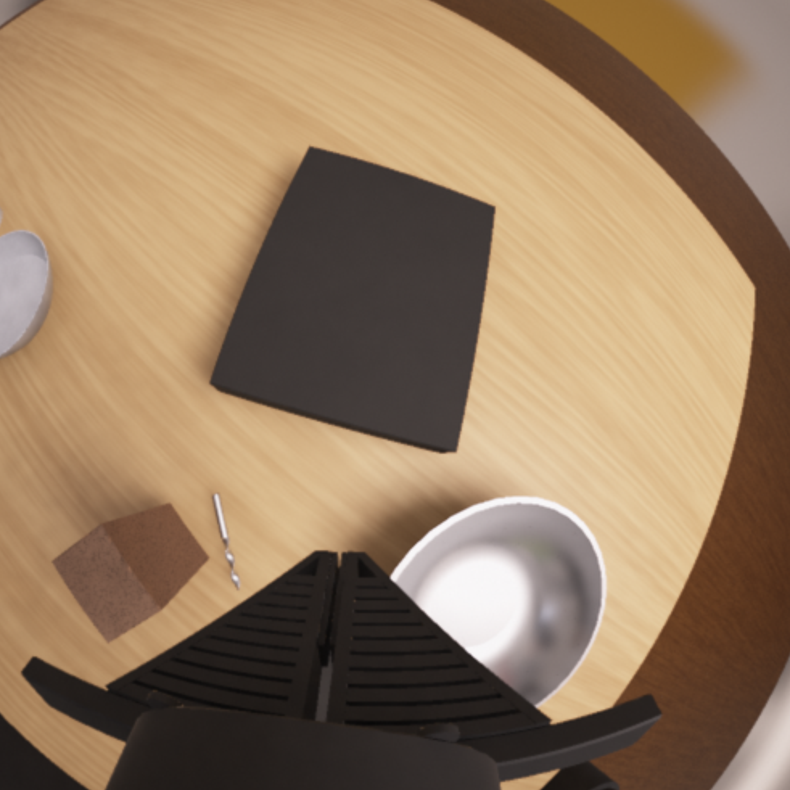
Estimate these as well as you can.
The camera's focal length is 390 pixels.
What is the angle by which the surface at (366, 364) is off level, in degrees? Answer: approx. 0°
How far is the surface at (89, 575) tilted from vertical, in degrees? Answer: approx. 90°
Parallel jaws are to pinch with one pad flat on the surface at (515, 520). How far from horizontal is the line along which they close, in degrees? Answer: approx. 39°
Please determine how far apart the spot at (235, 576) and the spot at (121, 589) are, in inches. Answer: approx. 4 inches
